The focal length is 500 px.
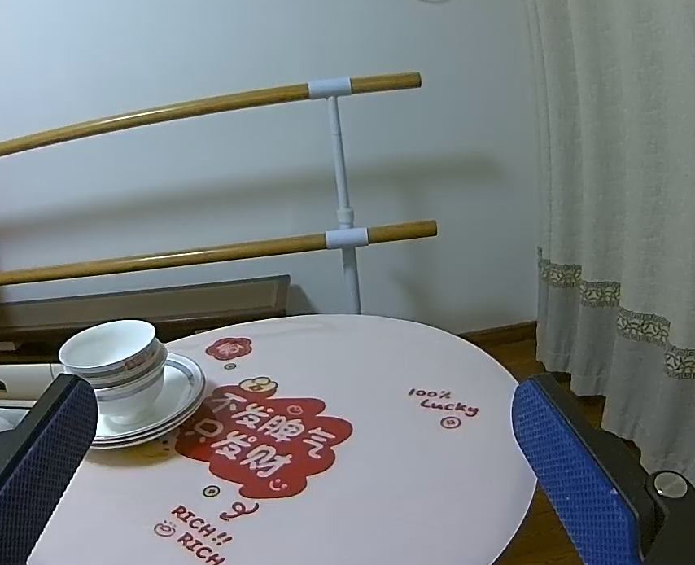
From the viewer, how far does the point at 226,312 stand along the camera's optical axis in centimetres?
160.1

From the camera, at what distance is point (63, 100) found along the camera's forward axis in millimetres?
1612

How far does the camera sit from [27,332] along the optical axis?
158.3 centimetres

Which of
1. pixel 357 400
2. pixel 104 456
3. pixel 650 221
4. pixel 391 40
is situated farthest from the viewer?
pixel 391 40

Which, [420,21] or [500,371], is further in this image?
[420,21]

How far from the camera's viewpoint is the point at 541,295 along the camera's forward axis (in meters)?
1.751

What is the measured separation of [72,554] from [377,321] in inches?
21.40

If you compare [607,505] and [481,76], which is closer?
[607,505]

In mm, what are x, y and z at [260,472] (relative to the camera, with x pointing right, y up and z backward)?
(-83, -191, -470)

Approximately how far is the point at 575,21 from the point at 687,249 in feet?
2.253

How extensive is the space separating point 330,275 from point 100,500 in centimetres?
152.4

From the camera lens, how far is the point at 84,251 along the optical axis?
180.2 centimetres

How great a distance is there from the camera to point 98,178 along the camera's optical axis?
1722mm

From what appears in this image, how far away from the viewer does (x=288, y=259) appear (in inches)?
74.22

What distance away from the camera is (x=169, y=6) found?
1543 mm

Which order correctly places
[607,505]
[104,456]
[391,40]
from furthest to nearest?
[391,40] → [104,456] → [607,505]

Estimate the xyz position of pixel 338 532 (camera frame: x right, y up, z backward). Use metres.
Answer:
(-0.003, -0.212, -0.388)

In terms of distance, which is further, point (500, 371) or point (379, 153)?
point (379, 153)

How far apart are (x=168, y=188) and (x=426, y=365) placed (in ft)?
4.692

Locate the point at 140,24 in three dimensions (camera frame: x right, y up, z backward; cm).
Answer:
(-75.3, 94.3, -155.3)

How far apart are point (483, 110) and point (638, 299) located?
0.947 m

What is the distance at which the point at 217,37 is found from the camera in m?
1.599

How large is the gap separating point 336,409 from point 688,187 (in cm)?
87.2
